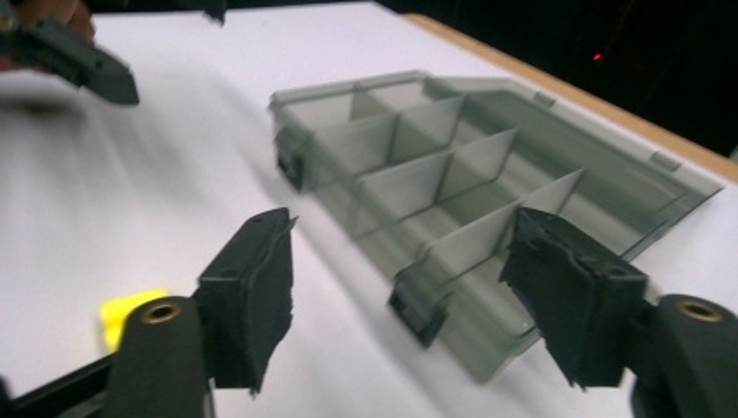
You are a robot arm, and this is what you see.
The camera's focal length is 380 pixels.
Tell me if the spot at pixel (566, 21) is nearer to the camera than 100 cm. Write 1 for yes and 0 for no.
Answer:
0
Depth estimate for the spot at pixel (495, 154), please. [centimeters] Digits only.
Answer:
24.6
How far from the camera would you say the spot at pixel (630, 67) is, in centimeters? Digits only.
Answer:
169.3
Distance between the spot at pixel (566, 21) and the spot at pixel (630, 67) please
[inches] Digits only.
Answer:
24.9
